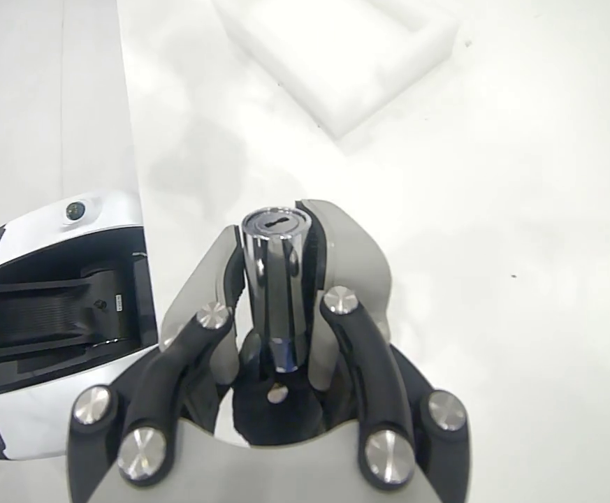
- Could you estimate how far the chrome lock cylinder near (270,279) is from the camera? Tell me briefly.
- It's about 10.3 cm away.
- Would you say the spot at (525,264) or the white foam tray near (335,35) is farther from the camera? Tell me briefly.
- the white foam tray near (335,35)
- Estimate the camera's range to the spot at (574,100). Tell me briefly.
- 33.2 cm from the camera.
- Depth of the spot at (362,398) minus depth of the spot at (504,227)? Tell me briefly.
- I'd say -24.4 cm.
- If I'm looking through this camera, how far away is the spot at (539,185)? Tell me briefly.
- About 32.0 cm from the camera.
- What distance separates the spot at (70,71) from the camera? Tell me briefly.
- The spot at (70,71) sits about 135.2 cm away.
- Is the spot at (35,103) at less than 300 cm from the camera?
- yes
